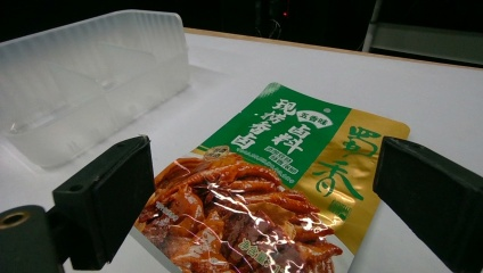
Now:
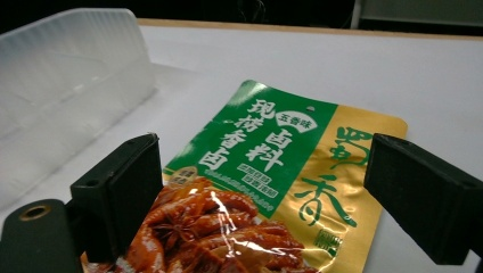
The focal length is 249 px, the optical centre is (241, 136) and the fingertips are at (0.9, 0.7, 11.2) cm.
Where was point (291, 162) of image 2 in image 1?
[309, 149]
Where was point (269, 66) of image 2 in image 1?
[289, 74]
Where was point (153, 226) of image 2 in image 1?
[193, 186]
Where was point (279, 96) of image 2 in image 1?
[300, 98]
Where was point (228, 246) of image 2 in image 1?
[257, 204]
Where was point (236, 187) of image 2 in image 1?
[263, 162]
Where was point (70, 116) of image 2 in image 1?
[118, 98]
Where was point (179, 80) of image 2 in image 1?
[208, 78]
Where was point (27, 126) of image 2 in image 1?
[79, 104]
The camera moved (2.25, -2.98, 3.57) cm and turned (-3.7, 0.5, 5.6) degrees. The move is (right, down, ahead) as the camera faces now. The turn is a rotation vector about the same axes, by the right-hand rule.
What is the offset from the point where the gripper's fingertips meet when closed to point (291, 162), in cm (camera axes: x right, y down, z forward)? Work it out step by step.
Match in image 1: (309, 149)
Lens distortion: small
With the camera's turn undone = (309, 149) rotated by (3.7, -0.5, -5.6) degrees = (307, 126)
Disparity in y = 126 - 162 = -36 px
Pixels from centre = 126 - 136 = -10 px
Depth = (focal length * move down - pixels from centre * move ahead) / disparity = (249 * (-2.98) - (-10) * 3.57) / (-36) = (-742.02 - (-35.7)) / (-36) = -706.32 / (-36) = 19.6 cm
Right of the camera = (x - centre x) * depth / focal length = (291 - 241) * 19.6 / 249 = 3.9 cm
Down from the camera = (y - centre y) * depth / focal length = (162 - 136) * 19.6 / 249 = 2.0 cm
Offset = (right, down, depth) - fingertips = (3.9, 2.0, 19.6) - (0.9, 0.7, 11.2) = (3.0, 1.3, 8.4) cm
Between the fingers? no
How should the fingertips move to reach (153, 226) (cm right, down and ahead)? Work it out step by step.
Match in image 1: (193, 186)
Lens distortion: small
With the camera's turn undone = (193, 186) rotated by (3.7, -0.5, -5.6) degrees = (196, 174)
Disparity in y = 174 - 226 = -52 px
Pixels from centre = 174 - 136 = 38 px
Depth = (focal length * move down - pixels from centre * move ahead) / disparity = (249 * (-2.98) - 38 * 3.57) / (-52) = (-742.02 - 135.66) / (-52) = -877.68 / (-52) = 16.9 cm
Right of the camera = (x - centre x) * depth / focal length = (153 - 241) * 16.9 / 249 = -6.0 cm
Down from the camera = (y - centre y) * depth / focal length = (226 - 136) * 16.9 / 249 = 6.1 cm
Offset = (right, down, depth) - fingertips = (-6.0, 6.1, 16.9) - (0.9, 0.7, 11.2) = (-6.9, 5.4, 5.7) cm
Between the fingers? no
